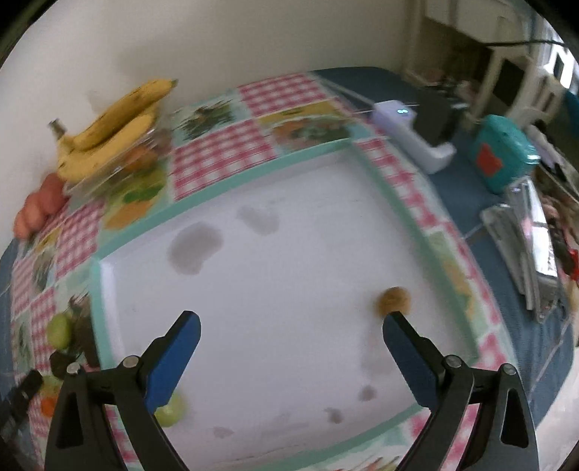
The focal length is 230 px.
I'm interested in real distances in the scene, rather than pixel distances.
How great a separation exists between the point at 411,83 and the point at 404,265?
0.414m

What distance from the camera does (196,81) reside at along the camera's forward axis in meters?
0.312

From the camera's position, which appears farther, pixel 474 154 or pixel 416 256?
pixel 474 154

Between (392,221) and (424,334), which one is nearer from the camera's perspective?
(424,334)

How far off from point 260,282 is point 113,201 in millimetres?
245

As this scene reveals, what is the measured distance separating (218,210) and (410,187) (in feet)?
0.647

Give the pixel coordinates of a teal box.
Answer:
[502,157]

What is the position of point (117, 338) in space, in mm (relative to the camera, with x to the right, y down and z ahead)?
(-168, 97, 160)

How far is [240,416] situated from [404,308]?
0.489ft

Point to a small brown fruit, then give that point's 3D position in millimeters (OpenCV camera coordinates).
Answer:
(394,300), at (74, 44, 145)

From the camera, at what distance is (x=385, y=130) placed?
0.256 metres

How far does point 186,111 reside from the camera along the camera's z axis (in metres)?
0.329

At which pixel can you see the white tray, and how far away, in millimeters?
(224, 190), 201 millimeters

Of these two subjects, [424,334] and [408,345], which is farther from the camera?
[424,334]

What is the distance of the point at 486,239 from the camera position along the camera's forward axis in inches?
7.30

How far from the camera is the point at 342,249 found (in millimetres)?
188

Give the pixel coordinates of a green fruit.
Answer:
(172,413)

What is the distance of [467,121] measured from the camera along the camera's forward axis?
28.8 centimetres

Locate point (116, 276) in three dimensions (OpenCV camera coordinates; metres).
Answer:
(-0.185, 0.041, 0.192)

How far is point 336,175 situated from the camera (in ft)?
0.724

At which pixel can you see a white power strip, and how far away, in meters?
[411, 136], 0.225 meters

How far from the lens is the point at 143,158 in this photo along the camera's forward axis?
0.245 m

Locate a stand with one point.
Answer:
(534, 246)
